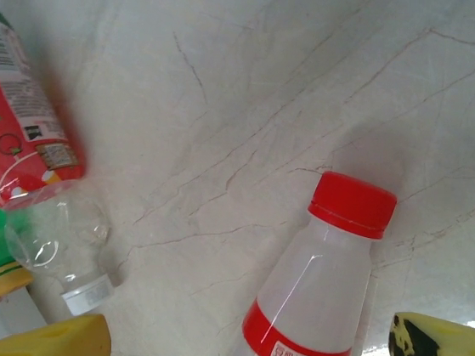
Sorting items by how far they are from the camera, closest first, does the red-and-green labelled bottle at x=18, y=127 come after the red-capped bottle at x=315, y=323?
yes

To tow the red-and-green labelled bottle at x=18, y=127 over to the red-capped bottle at x=315, y=323, which way should the robot drag it, right or left?
right

From this camera angle, which side of the red-and-green labelled bottle at x=18, y=127 should you avoid searching to find the red-capped bottle at x=315, y=323: left or right?
left

Which of the red-capped bottle at x=315, y=323 or the red-and-green labelled bottle at x=18, y=127 could a straight wire from the camera reach using the shorter length?
the red-capped bottle

